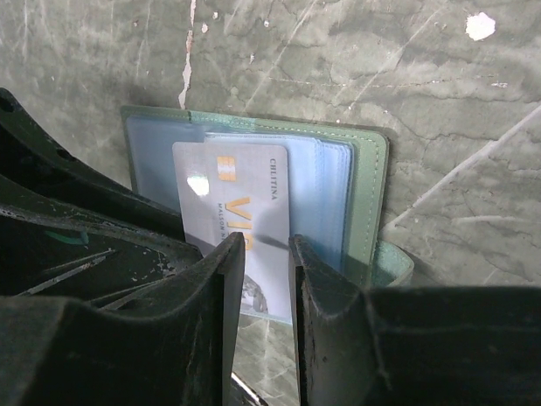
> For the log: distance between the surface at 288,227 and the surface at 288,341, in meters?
0.071 meters.
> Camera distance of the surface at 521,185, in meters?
0.098 meters.
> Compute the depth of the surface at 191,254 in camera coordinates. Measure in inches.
6.8 inches.
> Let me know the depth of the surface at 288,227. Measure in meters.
0.153 meters.
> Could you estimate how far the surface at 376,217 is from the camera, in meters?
0.123 meters.
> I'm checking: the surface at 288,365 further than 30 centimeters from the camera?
No.
